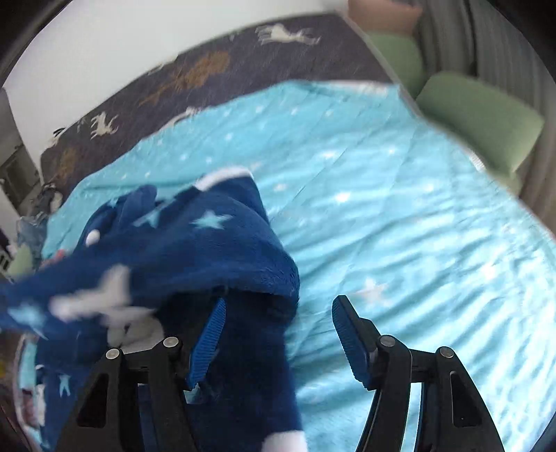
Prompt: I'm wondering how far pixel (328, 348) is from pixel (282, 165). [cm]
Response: 24.5 cm

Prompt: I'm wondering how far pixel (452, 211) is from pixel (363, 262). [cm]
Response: 15.1 cm

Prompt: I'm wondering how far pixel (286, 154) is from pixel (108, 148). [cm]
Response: 86.6 cm

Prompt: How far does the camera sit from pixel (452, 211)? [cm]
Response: I'd say 19.2 cm.

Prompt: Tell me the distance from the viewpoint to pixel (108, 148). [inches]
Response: That's 25.2 in.

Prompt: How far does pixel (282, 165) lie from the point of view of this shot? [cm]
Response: I'd say 29.0 cm.

